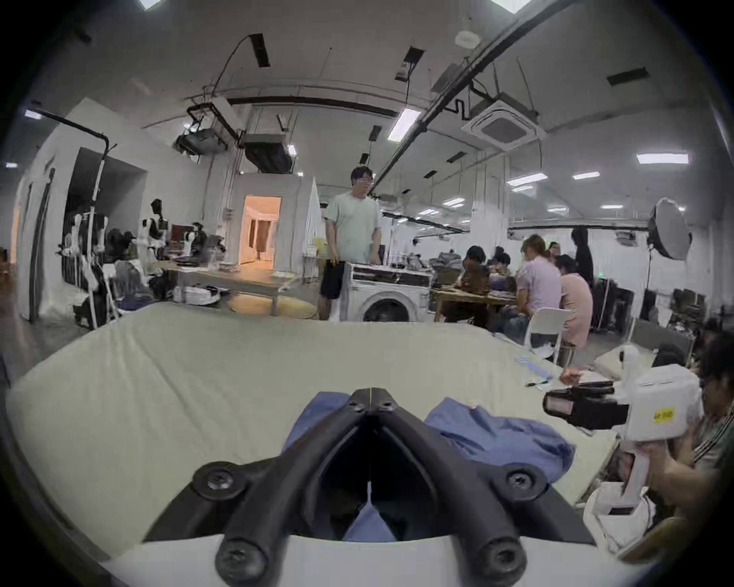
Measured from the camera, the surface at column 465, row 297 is one hundred fifty-nine centimetres away.
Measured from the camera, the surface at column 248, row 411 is thirty-seven centimetres away.
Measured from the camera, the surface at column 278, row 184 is five hundred thirty-nine centimetres away.
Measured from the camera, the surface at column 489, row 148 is five hundred thirty-three centimetres away.
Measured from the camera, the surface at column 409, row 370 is sixty-seven centimetres away.
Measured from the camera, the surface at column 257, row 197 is five hundred thirty-four centimetres away.
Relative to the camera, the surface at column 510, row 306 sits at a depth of one hundred sixty-five centimetres.
